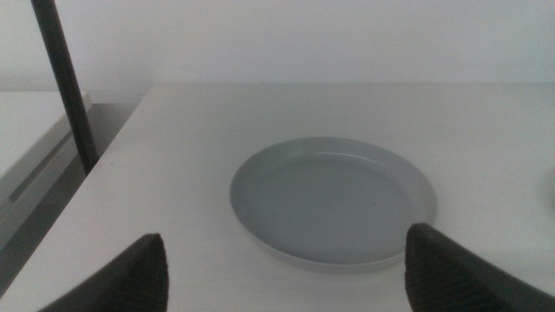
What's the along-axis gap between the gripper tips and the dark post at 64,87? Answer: 28.8 cm
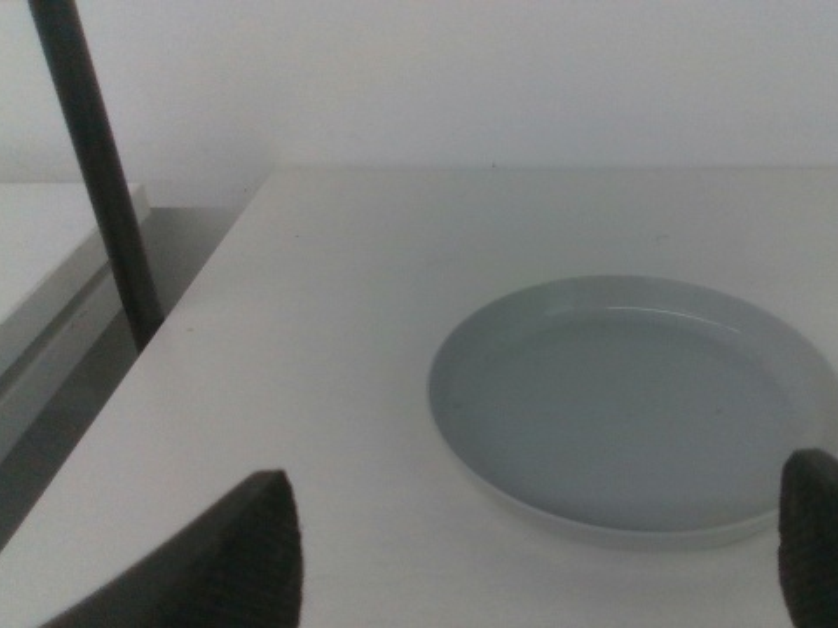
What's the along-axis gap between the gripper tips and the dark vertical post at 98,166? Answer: 29.0 cm
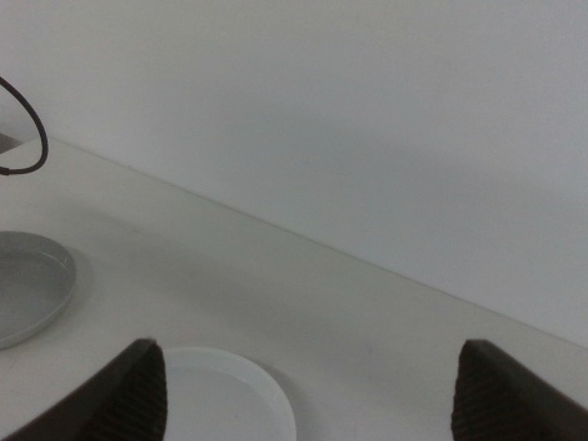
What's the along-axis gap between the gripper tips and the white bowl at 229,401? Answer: 33.4 cm
